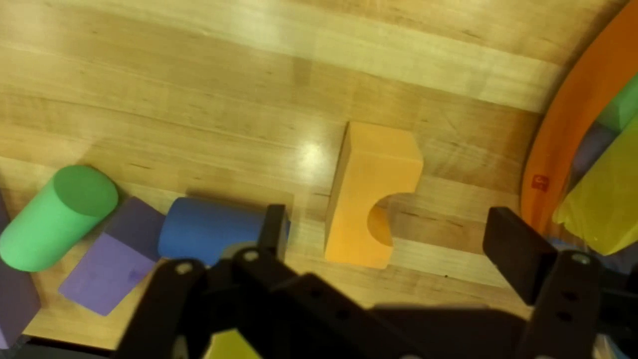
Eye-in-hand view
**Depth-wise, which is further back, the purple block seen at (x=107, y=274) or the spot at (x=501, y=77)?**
purple block seen at (x=107, y=274)

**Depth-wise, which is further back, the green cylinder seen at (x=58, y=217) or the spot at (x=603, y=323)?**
green cylinder seen at (x=58, y=217)

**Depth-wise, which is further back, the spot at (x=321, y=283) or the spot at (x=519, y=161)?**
spot at (x=519, y=161)

